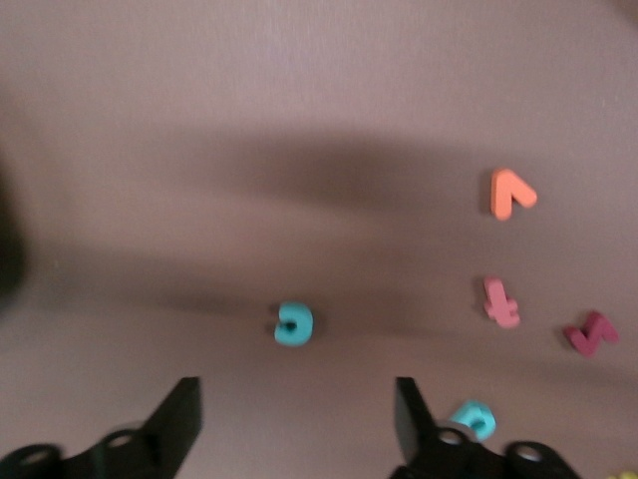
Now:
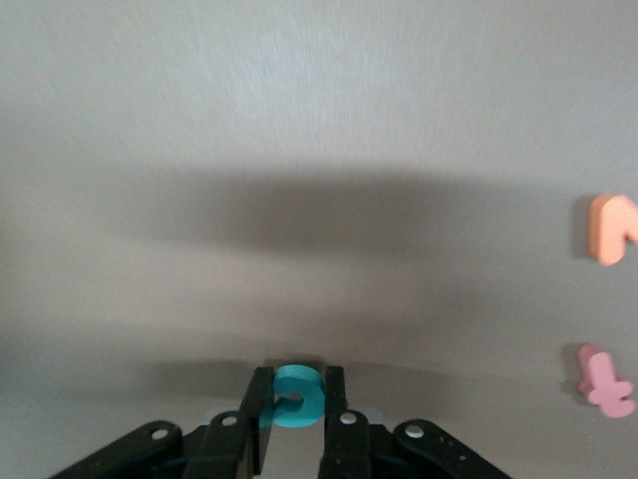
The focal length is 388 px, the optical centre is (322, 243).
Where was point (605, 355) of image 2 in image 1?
[500, 282]
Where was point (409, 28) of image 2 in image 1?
[362, 46]
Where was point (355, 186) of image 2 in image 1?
[324, 159]
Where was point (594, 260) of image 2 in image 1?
[493, 215]
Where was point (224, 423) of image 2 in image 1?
on the gripper
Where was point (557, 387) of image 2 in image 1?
[468, 306]
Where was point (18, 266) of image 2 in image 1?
[77, 215]
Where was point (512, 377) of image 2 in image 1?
[437, 299]
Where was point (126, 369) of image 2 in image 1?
[156, 292]
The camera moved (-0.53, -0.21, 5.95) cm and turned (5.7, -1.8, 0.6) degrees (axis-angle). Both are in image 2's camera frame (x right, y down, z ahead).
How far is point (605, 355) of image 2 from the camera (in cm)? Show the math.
Same point in image 1: (500, 282)
Lens distortion: small
Without the rotation = (500, 282) rotated by (-5.7, 1.8, -0.6) degrees = (518, 320)
Disparity in x = 518 − 605 = -87 px
Pixels from centre = 518 − 322 = 196 px
Depth = (focal length × move right − pixels from centre × move ahead) / disparity = (388 × (-0.53) − 196 × 5.95) / (-87) = (-205.64 − 1166.2) / (-87) = -1371.84 / (-87) = 15.8 cm
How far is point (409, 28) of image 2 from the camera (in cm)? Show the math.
Same point in image 1: (362, 46)
Lens distortion: small
Without the rotation = (362, 46) rotated by (-5.7, 1.8, -0.6) degrees = (371, 91)
Disparity in y = 91 − 28 = 63 px
Pixels from centre = 91 − 243 = -152 px
Depth = (focal length × move down − pixels from centre × move ahead) / disparity = (388 × (-0.21) − (-152) × 5.95) / 63 = (-81.48 − (-904.4)) / 63 = 822.92 / 63 = 13.1 cm
